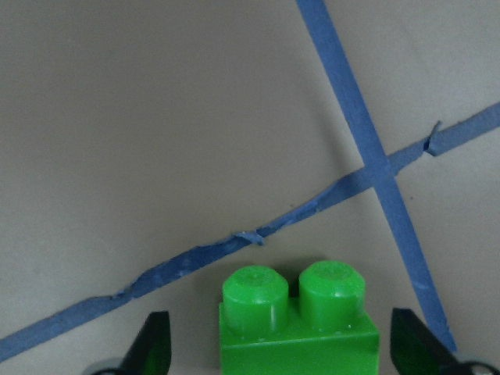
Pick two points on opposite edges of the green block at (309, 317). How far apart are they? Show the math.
True size ≈ 6.1 cm
Endpoints: (219, 317), (369, 317)
Size in pixels = 369 − 219 = 150 px
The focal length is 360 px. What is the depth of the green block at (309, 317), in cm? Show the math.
Depth = focal length × true size / size in pixels = 360 × 6.1 / 150 = 14.6 cm
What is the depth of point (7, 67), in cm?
13.7
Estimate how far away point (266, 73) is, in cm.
14.6
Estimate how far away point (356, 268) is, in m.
0.171
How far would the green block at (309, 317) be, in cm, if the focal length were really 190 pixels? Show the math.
Depth = focal length × true size / size in pixels = 190 × 6.1 / 150 = 7.7 cm
